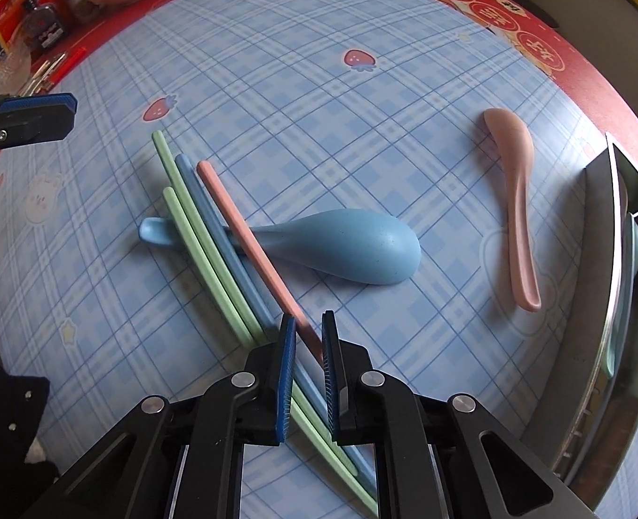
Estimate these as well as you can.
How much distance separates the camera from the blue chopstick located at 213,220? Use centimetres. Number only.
13.5

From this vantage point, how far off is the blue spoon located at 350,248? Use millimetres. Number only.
128

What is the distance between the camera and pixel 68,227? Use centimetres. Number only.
15.6

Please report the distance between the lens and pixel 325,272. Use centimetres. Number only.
13.7

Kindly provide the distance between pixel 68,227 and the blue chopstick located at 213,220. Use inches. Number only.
5.4

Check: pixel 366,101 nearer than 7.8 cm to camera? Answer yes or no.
No

